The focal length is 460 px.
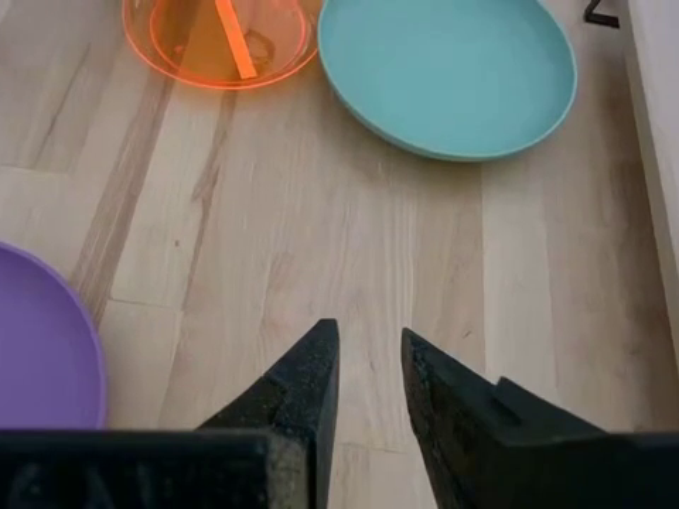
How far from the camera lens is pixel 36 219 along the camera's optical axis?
0.279 meters

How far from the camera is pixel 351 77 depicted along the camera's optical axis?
1.108 ft

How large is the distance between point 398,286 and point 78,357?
0.192 m

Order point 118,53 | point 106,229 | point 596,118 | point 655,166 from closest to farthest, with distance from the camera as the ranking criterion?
point 106,229 < point 655,166 < point 118,53 < point 596,118

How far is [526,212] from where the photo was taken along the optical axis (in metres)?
0.333

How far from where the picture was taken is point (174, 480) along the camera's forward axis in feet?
0.119

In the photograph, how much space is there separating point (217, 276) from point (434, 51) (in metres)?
0.251

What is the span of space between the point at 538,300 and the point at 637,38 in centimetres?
21.5

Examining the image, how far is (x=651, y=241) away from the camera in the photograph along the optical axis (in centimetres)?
33.9

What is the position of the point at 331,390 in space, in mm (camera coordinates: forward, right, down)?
(81, -1, 24)

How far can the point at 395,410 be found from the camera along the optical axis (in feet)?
0.877

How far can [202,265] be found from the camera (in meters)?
0.283

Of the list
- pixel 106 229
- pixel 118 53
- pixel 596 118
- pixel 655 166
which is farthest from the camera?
pixel 596 118

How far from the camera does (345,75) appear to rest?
0.333 m

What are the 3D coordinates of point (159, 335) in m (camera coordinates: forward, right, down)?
(0.263, -0.106, 0.048)

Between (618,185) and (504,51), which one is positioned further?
(504,51)

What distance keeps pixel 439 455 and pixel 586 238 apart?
29.9 cm

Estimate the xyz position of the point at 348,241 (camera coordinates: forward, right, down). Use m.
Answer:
(0.304, 0.006, -0.009)

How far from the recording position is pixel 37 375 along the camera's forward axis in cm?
24.1

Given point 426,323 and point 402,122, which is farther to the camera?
point 402,122

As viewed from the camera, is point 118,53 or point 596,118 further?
point 596,118

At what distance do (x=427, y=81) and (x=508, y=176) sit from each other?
0.316 feet

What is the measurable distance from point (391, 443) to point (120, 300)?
0.586 feet
